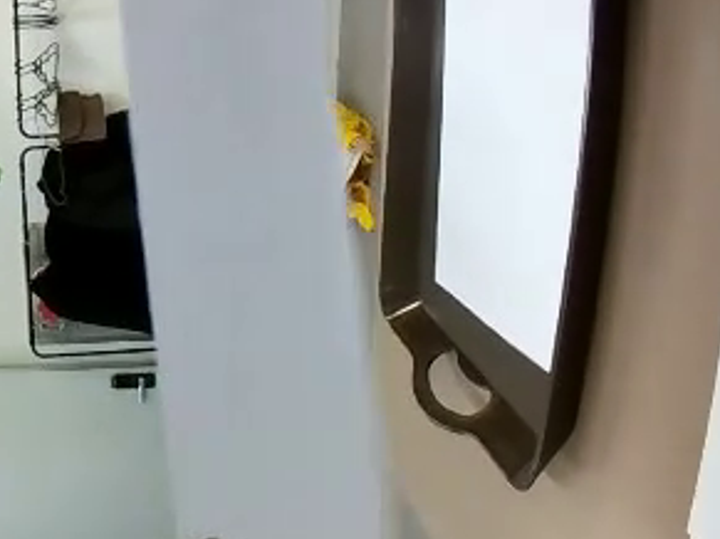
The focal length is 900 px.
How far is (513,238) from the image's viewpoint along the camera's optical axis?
53.4 centimetres

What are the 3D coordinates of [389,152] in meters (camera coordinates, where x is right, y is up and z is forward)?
(0.024, 0.089, 0.677)

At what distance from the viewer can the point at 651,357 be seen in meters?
0.40

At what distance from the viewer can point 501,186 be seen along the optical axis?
54.5 cm

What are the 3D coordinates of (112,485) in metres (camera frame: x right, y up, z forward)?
(-1.369, -1.215, 4.755)

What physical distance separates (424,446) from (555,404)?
0.903ft

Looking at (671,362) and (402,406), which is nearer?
(671,362)

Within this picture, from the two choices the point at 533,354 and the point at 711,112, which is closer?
the point at 711,112

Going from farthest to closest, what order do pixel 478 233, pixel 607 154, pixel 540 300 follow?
pixel 478 233 → pixel 540 300 → pixel 607 154

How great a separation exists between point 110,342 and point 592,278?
172.66 inches

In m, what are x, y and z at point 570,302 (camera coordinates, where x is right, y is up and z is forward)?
(0.103, -0.015, 0.429)

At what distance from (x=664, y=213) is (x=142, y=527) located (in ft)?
16.12

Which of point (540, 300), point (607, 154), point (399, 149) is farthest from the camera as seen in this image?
point (399, 149)

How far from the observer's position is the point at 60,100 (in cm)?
403.4

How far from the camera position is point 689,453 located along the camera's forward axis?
37.2 cm

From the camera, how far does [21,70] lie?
3961mm

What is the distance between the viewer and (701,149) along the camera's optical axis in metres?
0.36

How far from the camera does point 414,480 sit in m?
0.73

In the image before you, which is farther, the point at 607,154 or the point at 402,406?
the point at 402,406

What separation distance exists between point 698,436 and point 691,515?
3.6 cm

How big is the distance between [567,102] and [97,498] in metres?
4.78

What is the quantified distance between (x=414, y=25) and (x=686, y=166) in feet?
1.04

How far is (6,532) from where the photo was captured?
4.70 metres
